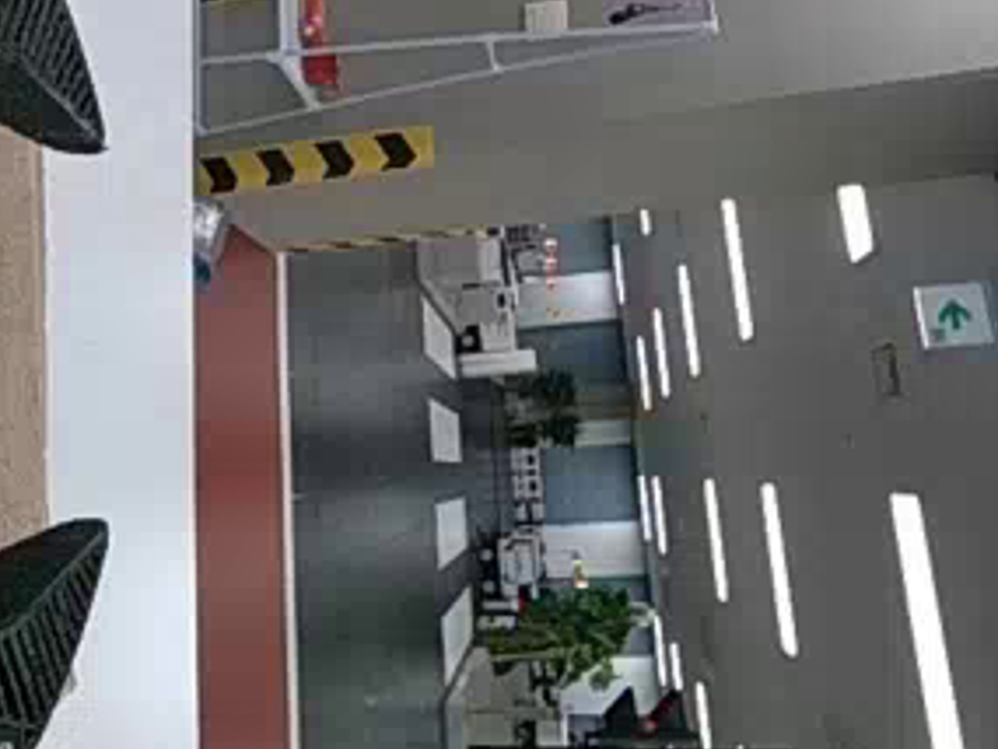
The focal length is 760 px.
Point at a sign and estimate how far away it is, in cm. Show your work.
Position in the image: (957, 327)
Opposite edges: (952, 283), (958, 349)
Size in pixels = sqrt((958 - 952)**2 + (349 - 283)**2) = 66 px
Physical size ~ 24.0 cm
Depth = focal length * physical size / size in pixels = 760 * 24.0 / 66 = 276.4 cm
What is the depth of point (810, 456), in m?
4.995
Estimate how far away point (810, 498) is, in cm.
506.6
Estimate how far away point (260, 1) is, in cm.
243.8
